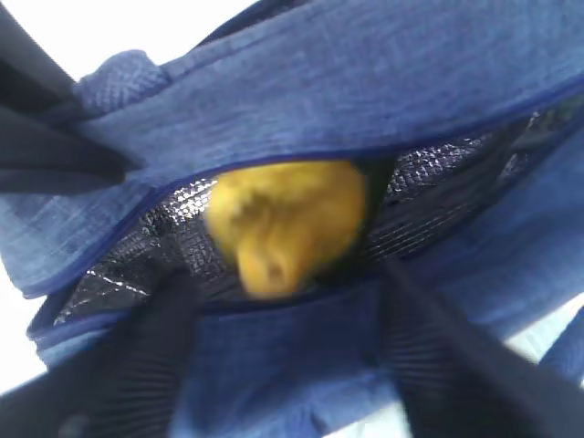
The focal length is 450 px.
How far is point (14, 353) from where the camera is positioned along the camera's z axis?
0.299 meters

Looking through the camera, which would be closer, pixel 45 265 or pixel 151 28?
pixel 45 265

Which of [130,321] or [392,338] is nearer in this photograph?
[130,321]

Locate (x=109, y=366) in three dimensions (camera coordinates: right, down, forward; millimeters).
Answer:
(-31, 27, 75)

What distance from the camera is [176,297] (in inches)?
4.34

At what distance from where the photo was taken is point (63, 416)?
0.060 metres

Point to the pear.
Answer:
(287, 224)

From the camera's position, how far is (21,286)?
0.427ft

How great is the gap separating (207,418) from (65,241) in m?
0.063

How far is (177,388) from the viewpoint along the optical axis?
11.5 cm

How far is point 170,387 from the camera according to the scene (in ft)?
0.351

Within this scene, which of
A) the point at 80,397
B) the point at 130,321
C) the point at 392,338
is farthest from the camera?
the point at 392,338

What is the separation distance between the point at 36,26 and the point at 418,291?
1.017ft

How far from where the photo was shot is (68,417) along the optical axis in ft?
0.199

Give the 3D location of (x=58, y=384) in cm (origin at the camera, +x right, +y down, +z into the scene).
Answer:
(-3.6, 2.8, 6.9)

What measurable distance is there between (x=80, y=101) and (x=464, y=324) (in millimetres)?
94

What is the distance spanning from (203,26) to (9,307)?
226 mm

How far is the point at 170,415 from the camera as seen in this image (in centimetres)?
10.8
